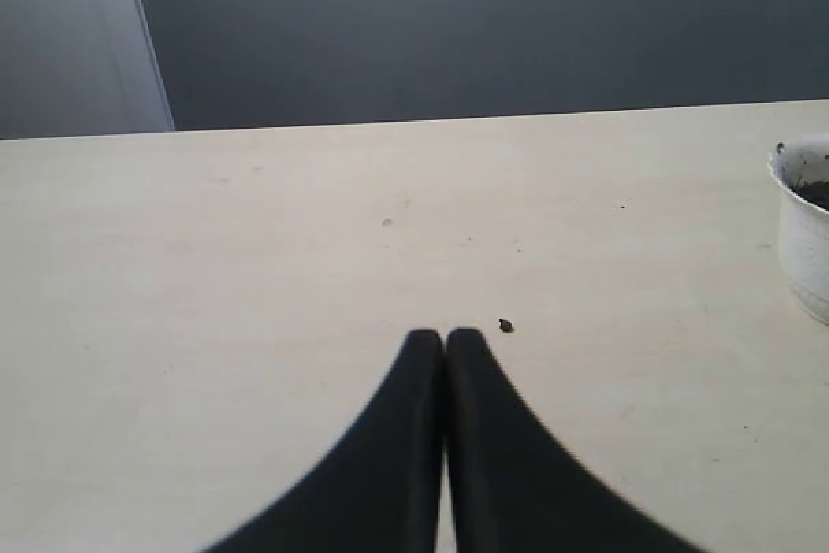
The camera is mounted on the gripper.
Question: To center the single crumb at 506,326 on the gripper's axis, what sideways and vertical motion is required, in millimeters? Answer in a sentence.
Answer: It's 43mm to the right and 151mm down in the gripper's frame.

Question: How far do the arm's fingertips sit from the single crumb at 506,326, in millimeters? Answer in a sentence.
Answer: The distance separating the single crumb at 506,326 from the fingertips is 311mm.

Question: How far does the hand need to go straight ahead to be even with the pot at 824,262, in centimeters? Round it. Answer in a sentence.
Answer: Only counting the approach direction, the pot at 824,262 is forward of the fingertip plane by 26cm.

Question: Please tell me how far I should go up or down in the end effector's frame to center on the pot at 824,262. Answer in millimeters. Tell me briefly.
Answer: Go 101mm down.

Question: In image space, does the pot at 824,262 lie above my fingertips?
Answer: Yes.

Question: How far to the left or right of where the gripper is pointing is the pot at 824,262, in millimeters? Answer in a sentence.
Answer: The lateral shift required before the jaws line up with the pot at 824,262 is 226mm to the right.

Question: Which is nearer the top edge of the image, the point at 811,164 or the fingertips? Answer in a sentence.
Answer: The point at 811,164 is closer to the top edge than the fingertips.

